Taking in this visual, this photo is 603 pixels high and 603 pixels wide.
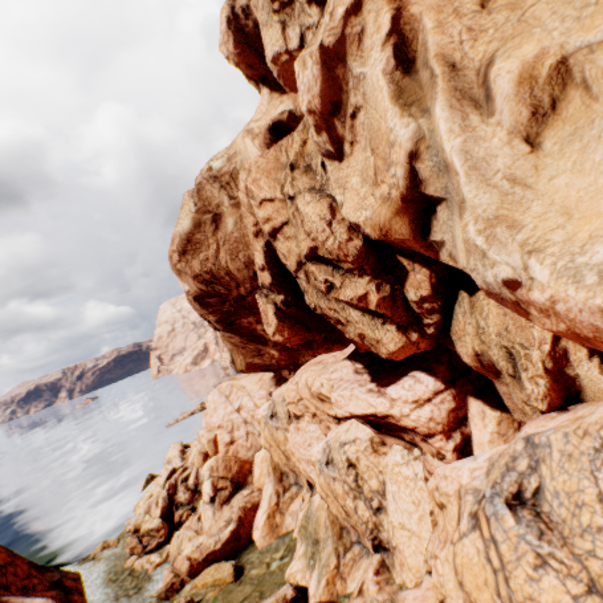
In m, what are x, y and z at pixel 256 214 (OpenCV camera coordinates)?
(-1.45, -2.97, 14.43)

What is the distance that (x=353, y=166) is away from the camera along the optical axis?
10.7 metres

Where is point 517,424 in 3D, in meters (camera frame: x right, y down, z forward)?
(7.85, 4.44, 14.77)

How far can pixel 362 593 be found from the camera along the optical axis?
62.7 ft

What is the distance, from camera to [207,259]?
27081mm

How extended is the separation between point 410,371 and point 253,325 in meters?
14.6

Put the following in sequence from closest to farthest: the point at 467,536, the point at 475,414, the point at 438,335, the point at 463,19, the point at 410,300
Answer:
the point at 463,19 → the point at 467,536 → the point at 410,300 → the point at 438,335 → the point at 475,414

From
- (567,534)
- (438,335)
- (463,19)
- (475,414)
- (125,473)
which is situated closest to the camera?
(567,534)

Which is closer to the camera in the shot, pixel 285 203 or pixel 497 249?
pixel 497 249

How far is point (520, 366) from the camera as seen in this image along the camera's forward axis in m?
9.80

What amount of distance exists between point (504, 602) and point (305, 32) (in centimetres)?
1682

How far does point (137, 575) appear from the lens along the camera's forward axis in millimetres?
34217

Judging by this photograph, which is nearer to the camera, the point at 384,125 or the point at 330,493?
the point at 384,125

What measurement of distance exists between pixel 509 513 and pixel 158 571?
33790mm

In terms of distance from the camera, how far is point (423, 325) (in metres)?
12.4

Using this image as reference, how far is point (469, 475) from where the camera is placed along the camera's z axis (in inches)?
426

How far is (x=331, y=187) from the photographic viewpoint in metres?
12.0

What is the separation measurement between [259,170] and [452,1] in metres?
7.50

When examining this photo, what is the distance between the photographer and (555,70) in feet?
21.3

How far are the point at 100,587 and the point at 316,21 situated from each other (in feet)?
133

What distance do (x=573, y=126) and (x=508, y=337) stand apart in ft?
17.5

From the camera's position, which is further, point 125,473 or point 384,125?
point 125,473

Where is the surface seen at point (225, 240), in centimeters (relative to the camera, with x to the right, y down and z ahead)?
(-441, -371, 2594)
